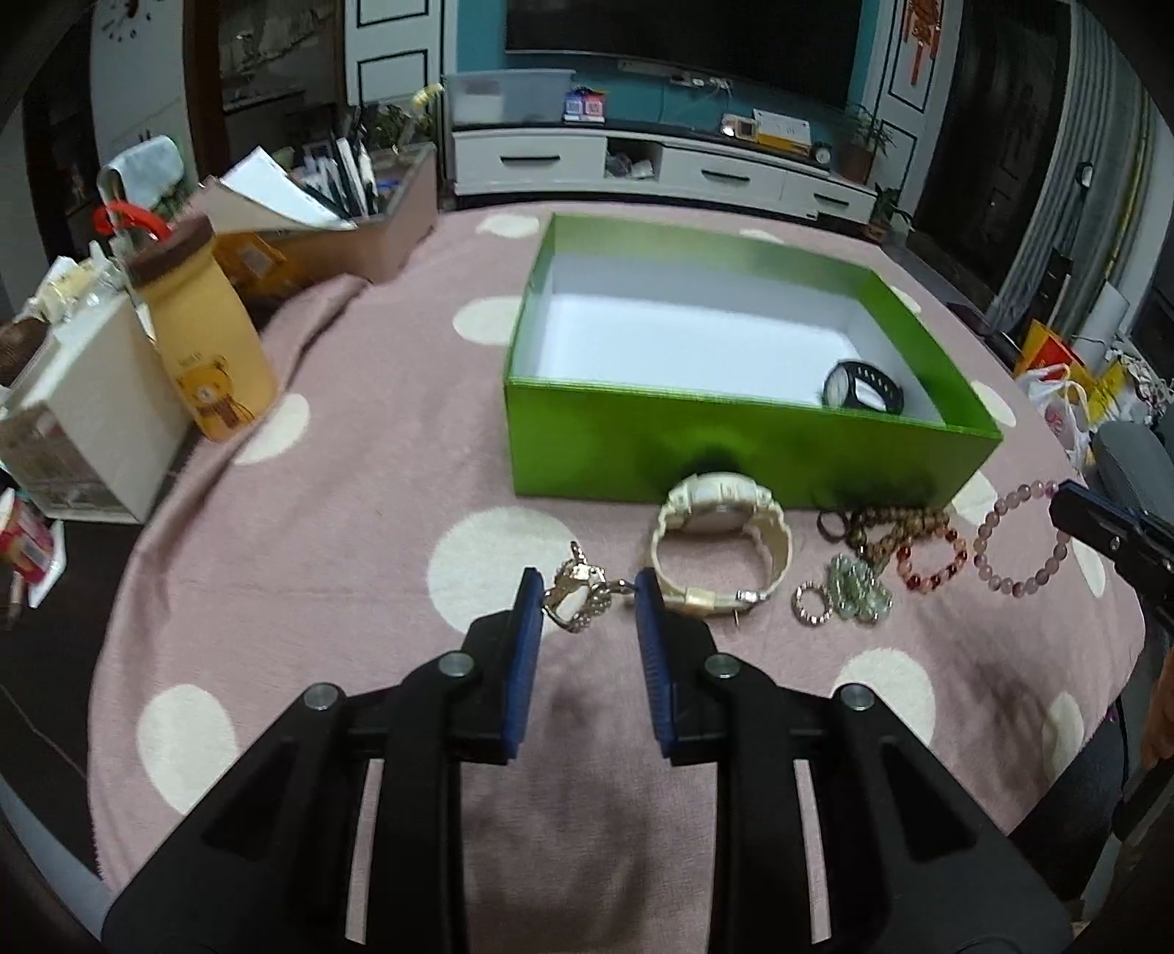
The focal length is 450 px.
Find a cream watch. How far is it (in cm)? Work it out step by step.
Pixel: (706, 501)
Opposite edges: (721, 472), (721, 613)
Span in the image = 613 - 472 = 141 px
Real span ≈ 5.9 cm
Depth = focal length * real span / span in the image = 450 * 5.9 / 141 = 18.8 cm
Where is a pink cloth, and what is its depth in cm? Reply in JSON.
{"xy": [344, 558], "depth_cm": 19.0}
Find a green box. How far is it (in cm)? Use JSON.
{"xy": [670, 352], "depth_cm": 30.7}
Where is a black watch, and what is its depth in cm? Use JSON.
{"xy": [841, 382], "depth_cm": 26.3}
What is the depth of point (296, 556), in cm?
18.6
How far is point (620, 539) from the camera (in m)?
0.211
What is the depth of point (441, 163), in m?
1.519
